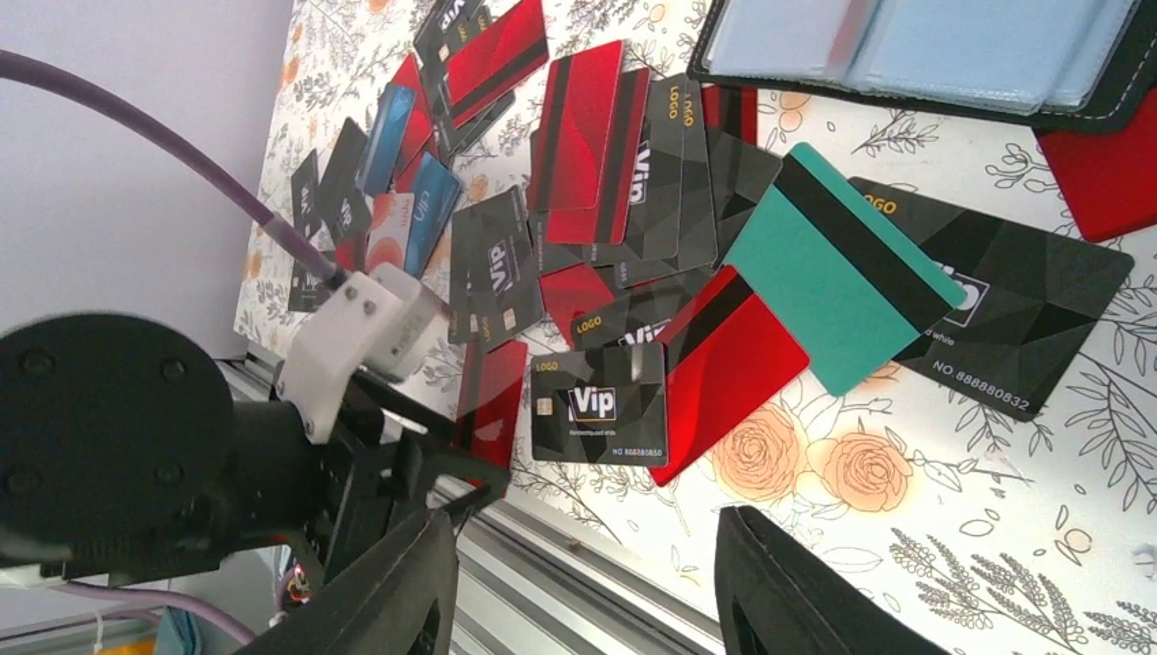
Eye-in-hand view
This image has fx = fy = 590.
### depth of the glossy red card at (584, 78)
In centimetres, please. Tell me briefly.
30.8 cm from the camera.

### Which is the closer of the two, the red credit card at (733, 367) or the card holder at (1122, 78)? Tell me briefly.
The card holder is the nearer one.

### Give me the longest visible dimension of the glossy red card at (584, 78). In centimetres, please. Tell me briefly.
Estimated 8.6 cm.

